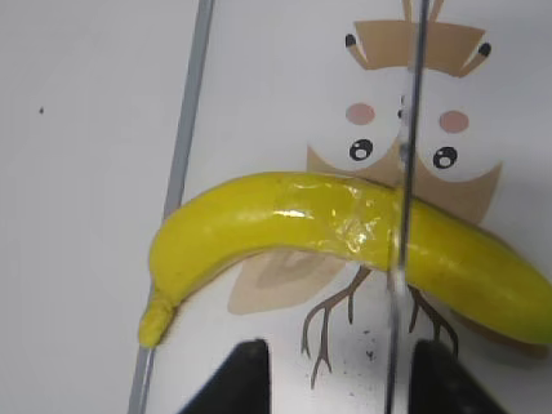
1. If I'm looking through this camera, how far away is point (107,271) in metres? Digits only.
0.315
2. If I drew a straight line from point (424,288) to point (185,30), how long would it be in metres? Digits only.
0.173
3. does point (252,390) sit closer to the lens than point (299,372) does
yes
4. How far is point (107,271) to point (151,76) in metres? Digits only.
0.098
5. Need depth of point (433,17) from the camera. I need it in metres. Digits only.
0.293
